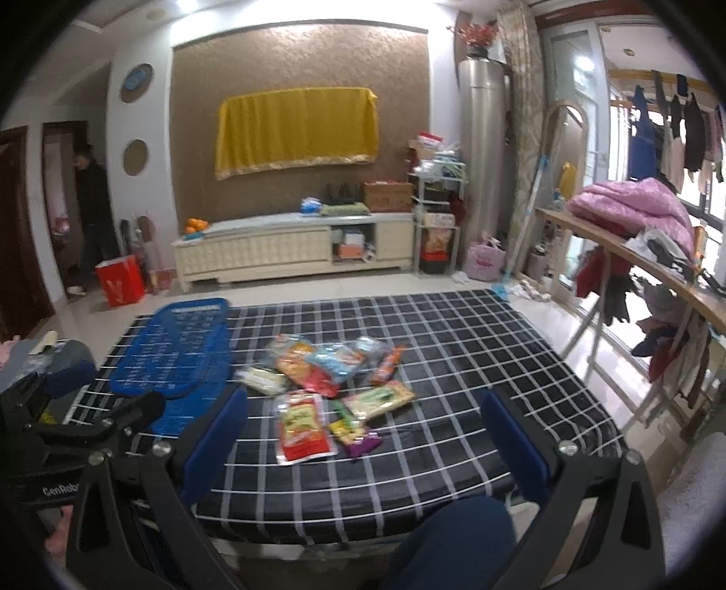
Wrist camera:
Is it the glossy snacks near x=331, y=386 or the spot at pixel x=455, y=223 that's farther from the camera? The spot at pixel x=455, y=223.
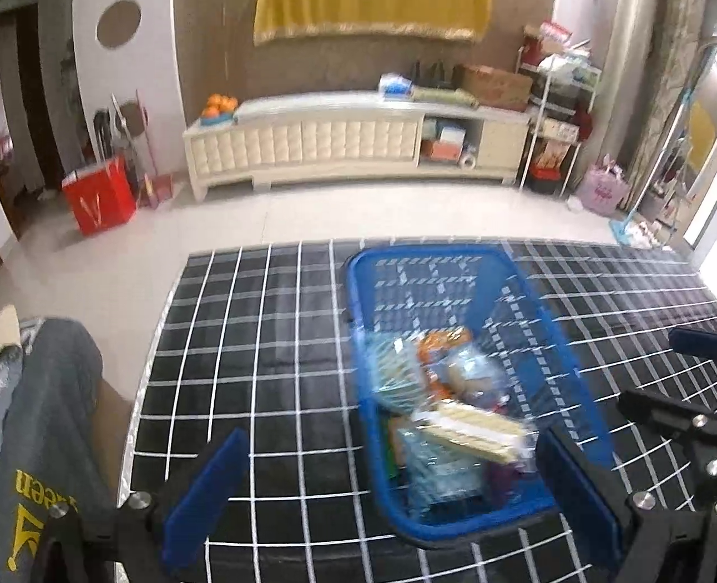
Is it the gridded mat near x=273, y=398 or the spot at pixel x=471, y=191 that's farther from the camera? The spot at pixel x=471, y=191.
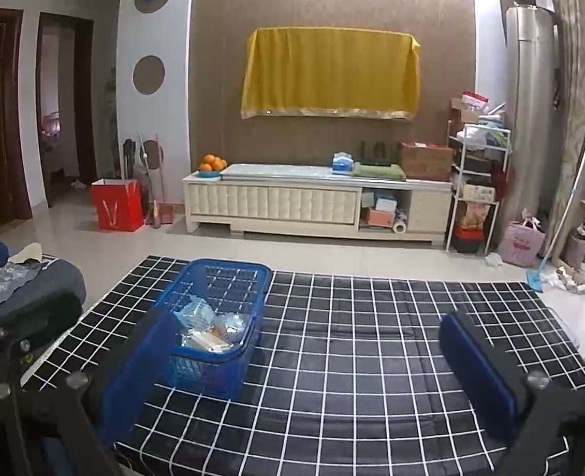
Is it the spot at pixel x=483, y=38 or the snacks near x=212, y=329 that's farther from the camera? The spot at pixel x=483, y=38.
